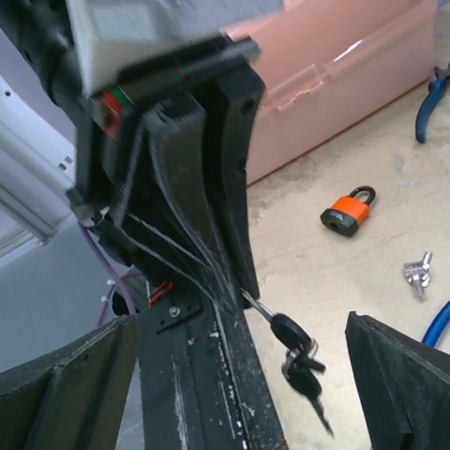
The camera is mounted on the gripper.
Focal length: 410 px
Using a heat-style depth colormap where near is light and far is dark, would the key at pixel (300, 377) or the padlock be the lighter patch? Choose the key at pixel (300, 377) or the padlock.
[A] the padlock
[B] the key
[B] the key
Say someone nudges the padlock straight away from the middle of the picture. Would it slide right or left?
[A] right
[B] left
[A] right
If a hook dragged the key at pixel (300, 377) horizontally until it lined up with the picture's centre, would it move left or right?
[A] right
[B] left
[B] left
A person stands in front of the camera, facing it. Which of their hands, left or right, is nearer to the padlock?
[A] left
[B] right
[A] left
